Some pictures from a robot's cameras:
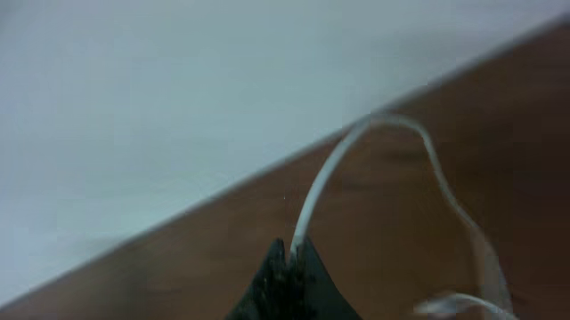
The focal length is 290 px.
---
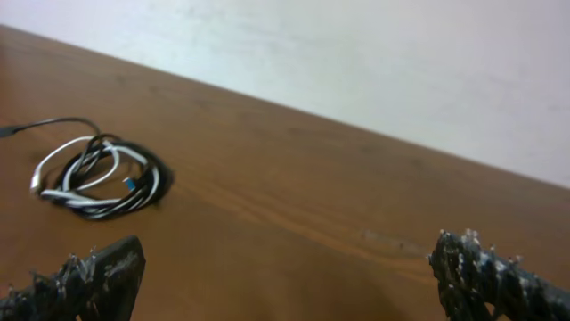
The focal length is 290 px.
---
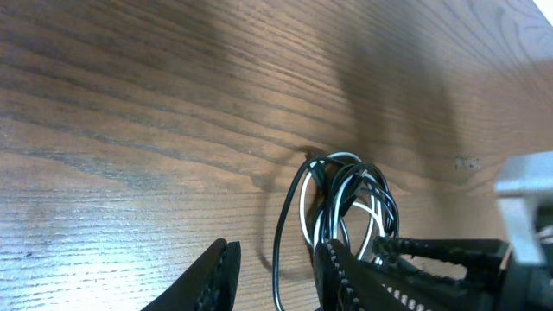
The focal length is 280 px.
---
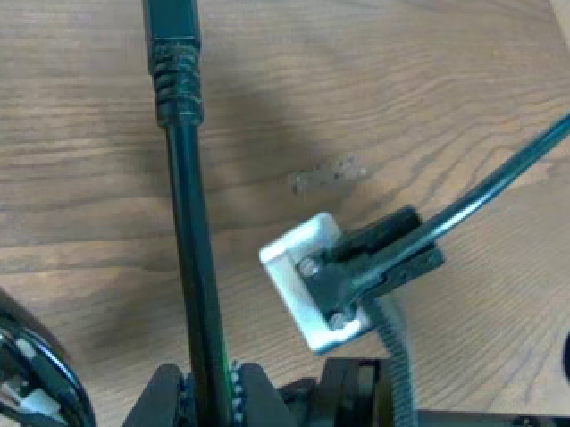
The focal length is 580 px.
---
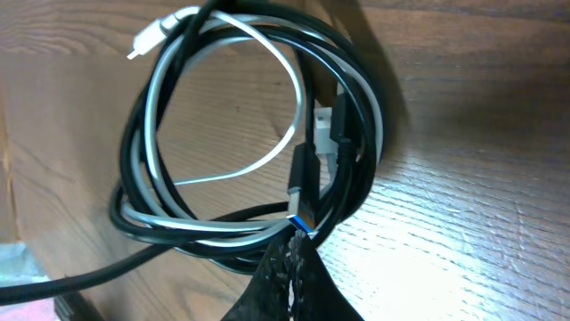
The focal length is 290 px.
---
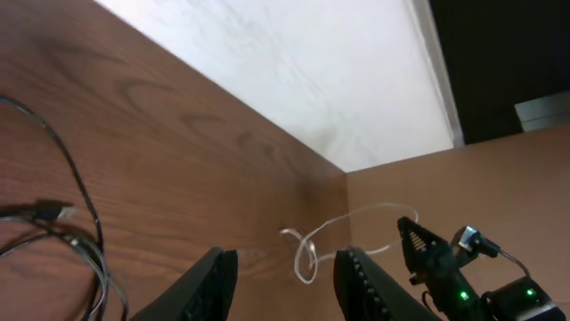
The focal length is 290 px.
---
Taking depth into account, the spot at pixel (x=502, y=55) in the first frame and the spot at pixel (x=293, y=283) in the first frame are 43 cm apart.
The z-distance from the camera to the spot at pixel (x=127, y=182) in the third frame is 16 cm.
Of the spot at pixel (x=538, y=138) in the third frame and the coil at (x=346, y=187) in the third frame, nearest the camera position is the coil at (x=346, y=187) in the third frame.
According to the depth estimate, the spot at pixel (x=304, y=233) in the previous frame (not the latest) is 9 cm from the camera.
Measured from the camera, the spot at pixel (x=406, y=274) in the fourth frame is 18 cm away.
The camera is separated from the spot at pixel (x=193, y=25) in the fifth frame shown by 12 cm.
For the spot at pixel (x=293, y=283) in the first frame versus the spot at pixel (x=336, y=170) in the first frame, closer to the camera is the spot at pixel (x=293, y=283) in the first frame.
